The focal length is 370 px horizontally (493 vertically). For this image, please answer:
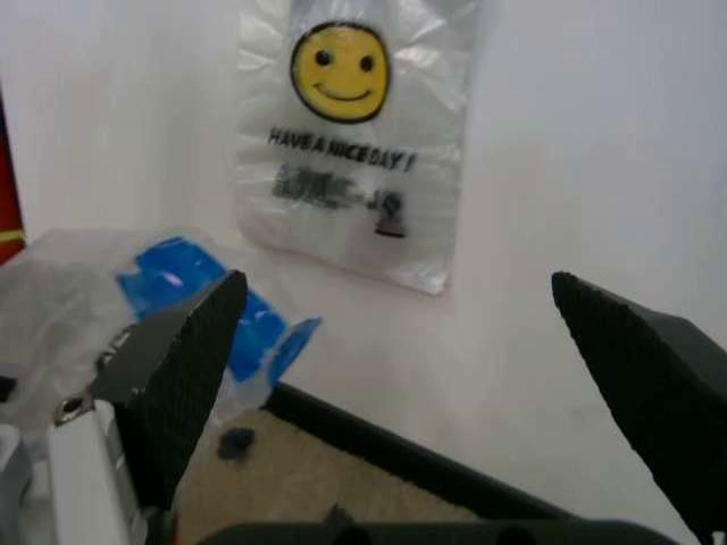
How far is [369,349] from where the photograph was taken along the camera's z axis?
518 millimetres

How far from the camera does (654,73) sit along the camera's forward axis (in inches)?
13.26

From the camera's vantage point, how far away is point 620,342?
0.090 metres

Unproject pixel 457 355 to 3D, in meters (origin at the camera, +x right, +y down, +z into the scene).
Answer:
(0.123, 0.077, 0.468)

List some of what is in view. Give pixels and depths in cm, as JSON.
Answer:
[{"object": "hanging bag", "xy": [351, 135], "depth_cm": 44.7}]

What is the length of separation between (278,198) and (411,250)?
0.192 m

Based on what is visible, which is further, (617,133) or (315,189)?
(315,189)

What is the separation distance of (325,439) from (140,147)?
480mm

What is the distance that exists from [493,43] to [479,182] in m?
0.108

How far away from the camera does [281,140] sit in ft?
1.586

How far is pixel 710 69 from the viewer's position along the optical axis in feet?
1.057

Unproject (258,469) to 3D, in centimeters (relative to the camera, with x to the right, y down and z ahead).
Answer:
(-14.6, 21.0, 53.1)

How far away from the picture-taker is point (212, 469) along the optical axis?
1.719 feet

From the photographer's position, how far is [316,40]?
0.440 meters

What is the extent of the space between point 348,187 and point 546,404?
309 mm

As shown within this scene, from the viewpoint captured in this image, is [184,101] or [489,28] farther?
[184,101]

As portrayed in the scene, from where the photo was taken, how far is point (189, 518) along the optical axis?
1.539ft

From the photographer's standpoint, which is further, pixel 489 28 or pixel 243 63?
pixel 243 63
